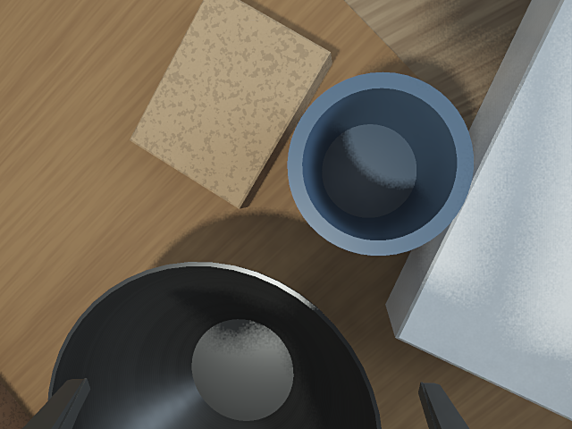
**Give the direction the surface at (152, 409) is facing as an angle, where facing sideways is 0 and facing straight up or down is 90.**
40°

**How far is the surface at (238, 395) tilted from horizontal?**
0°

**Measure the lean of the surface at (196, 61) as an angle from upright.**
90°

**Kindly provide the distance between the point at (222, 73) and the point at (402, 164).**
75 mm

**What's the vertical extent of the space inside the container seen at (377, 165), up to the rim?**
53 mm

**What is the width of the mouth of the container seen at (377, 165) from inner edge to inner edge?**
39 mm

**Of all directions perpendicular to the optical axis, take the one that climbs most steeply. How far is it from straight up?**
80°

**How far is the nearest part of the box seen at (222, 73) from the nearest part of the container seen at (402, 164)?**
11 mm

